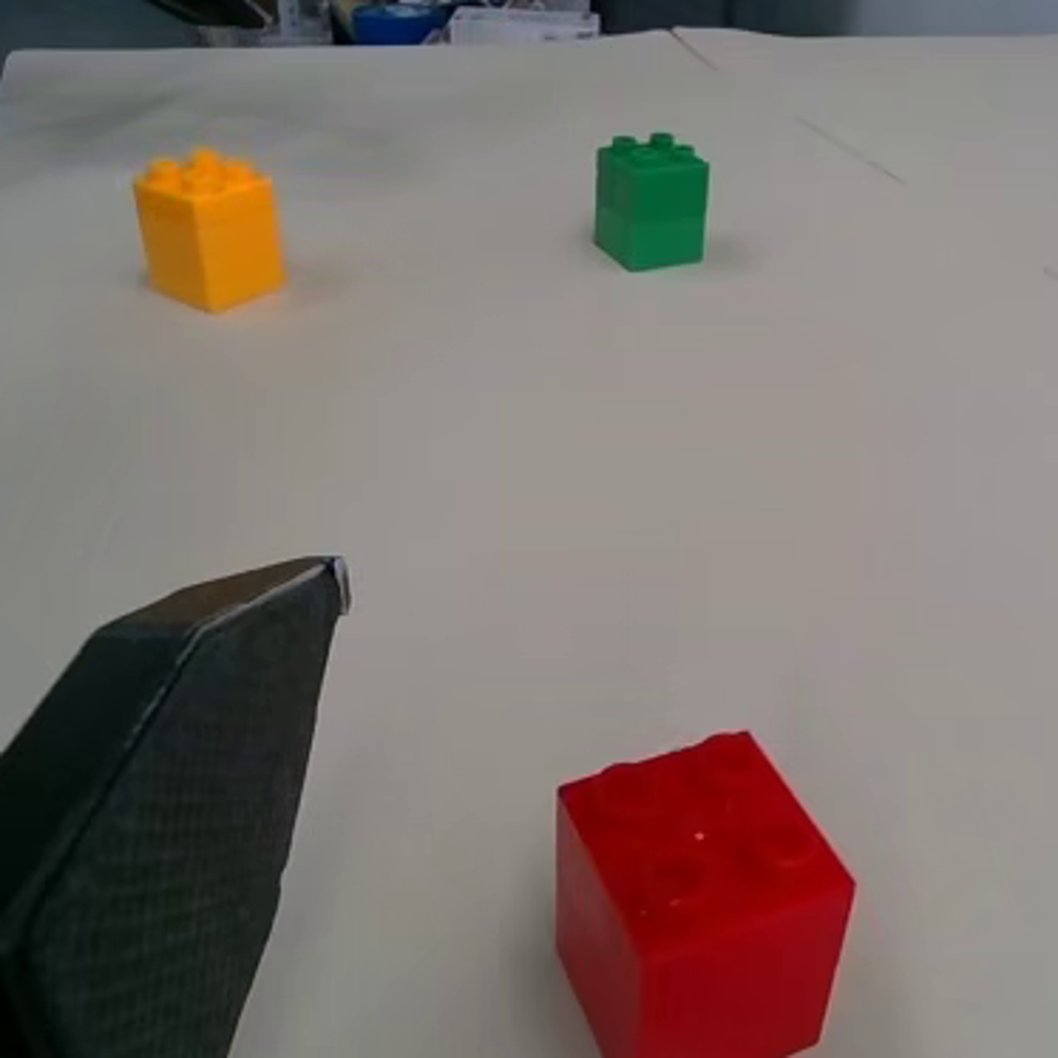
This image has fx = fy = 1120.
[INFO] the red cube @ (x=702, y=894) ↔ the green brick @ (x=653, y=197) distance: 29.3 cm.
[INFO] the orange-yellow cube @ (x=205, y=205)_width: 4.1 cm.
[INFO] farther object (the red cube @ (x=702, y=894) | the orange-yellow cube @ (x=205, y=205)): The orange-yellow cube.
